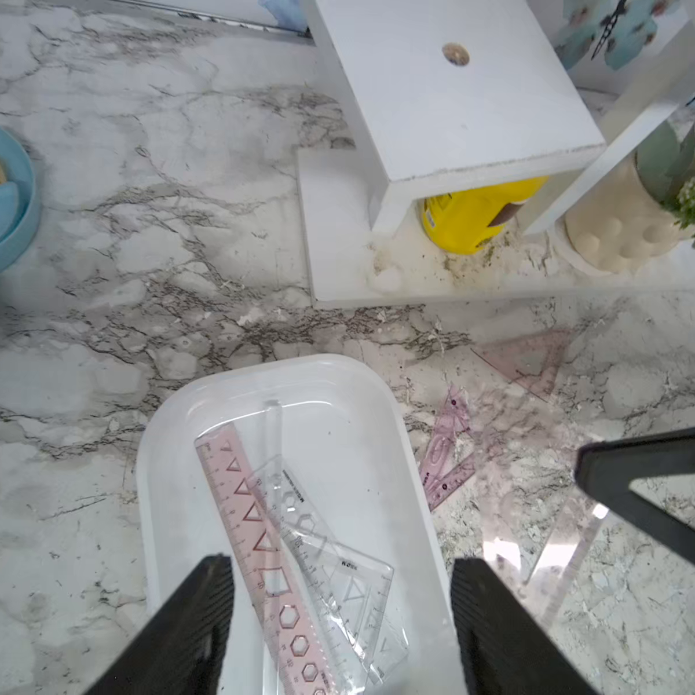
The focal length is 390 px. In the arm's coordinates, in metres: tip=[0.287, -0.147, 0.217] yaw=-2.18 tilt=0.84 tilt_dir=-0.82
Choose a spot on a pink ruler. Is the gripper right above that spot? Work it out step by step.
Pink ruler: pixel (280, 604)
Going straight down, the gripper lands at: (276, 530)
Gap right in the image ≈ 0.004 m
Gap up in the image ≈ -0.045 m
Image right, in the arm's axes = (cos(yaw), sin(yaw)) = (cos(-2.18), sin(-2.18)) = (-0.572, -0.820)
Image up, in the arm's axes = (-sin(yaw), cos(yaw)) = (0.820, -0.572)
Move = gap right × image right + gap up × image up = 0.004 × (-0.572, -0.820) + (-0.045) × (0.820, -0.572) = (-0.039, 0.022) m
Goal = tip + move = (0.287, -0.147) + (-0.039, 0.022) = (0.248, -0.125) m
Distance to move = √((-0.039)² + 0.022²) = 0.045 m
Lined up (within 0.02 m)? 0.045 ≥ 0.02, so no
